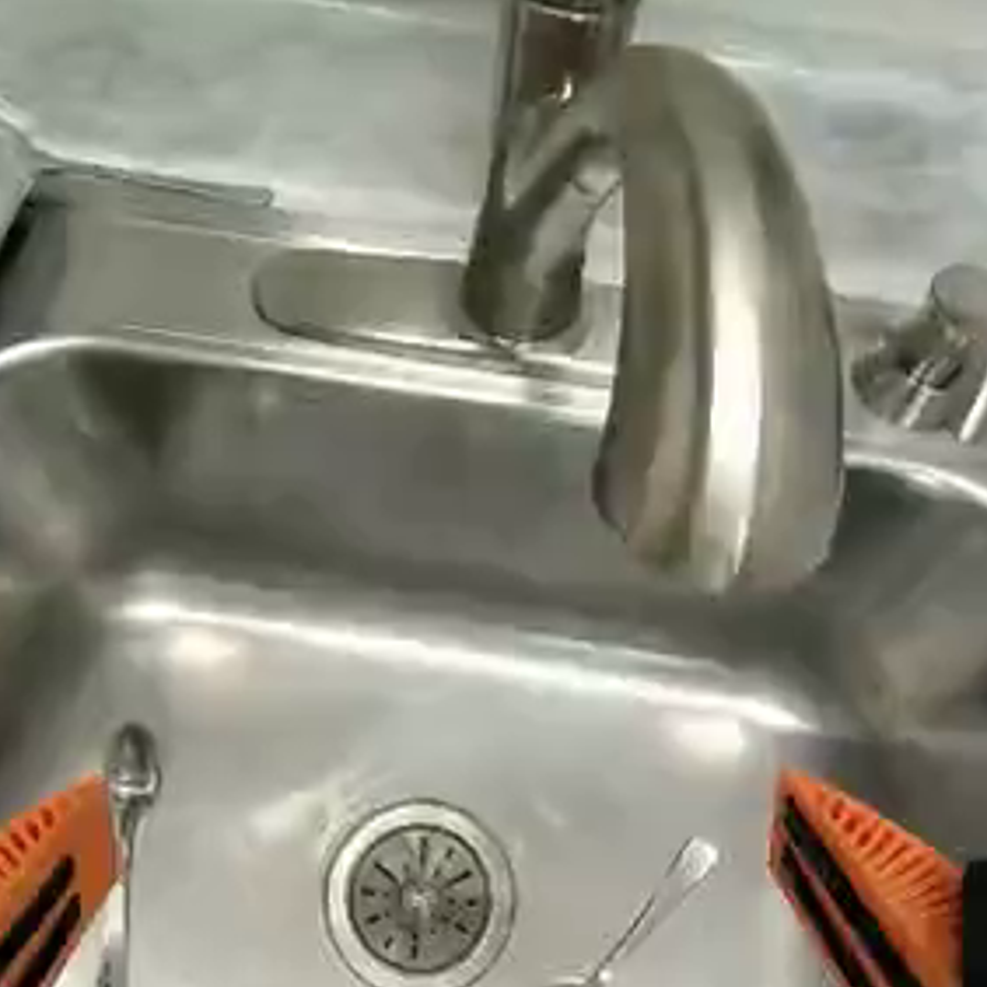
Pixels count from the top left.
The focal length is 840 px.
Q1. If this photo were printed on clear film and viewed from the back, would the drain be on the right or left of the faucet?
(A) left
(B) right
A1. (B) right

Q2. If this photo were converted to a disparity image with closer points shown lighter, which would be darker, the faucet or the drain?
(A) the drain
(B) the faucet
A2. (A) the drain

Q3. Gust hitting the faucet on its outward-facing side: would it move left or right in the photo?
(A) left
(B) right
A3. (A) left

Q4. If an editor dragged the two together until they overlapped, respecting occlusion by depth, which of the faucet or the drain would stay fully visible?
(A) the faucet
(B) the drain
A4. (A) the faucet

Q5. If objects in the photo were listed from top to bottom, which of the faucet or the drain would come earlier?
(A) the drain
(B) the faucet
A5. (B) the faucet

